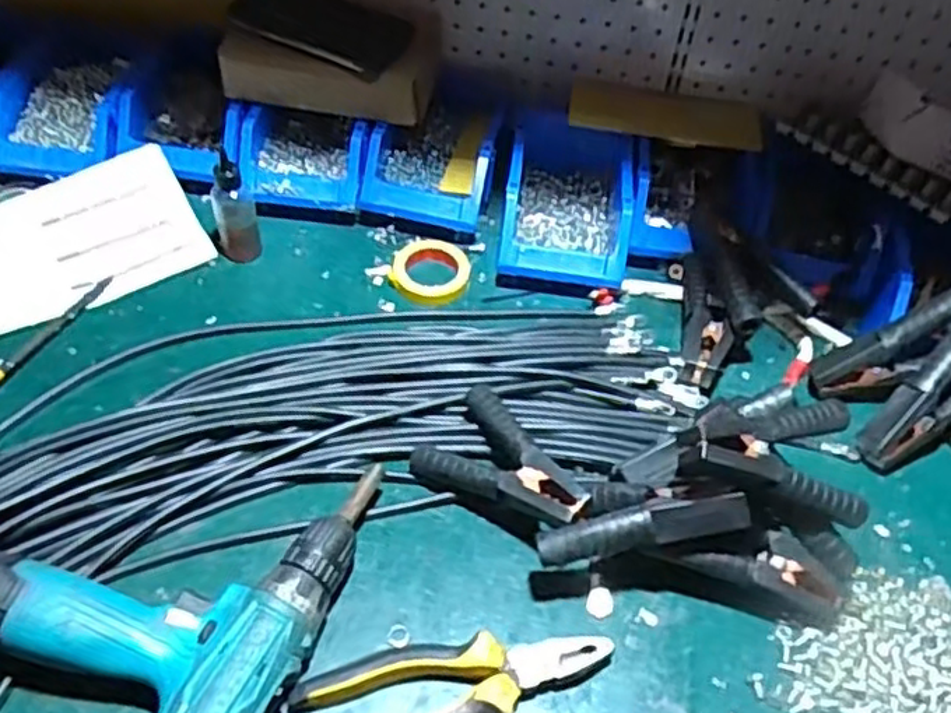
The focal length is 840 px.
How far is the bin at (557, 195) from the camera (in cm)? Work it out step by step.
Edge pixels: (563, 122), (563, 290)
True size ≈ 16.1 cm
Apparent size = 290 - 122 = 168 px
Depth = focal length × true size / apparent size = 840 × 16.1 / 168 = 80.5 cm
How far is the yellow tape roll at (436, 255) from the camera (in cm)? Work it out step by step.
Edge pixels: (387, 274), (471, 274)
True size ≈ 7.6 cm
Apparent size = 471 - 387 = 84 px
Depth = focal length × true size / apparent size = 840 × 7.6 / 84 = 76.0 cm
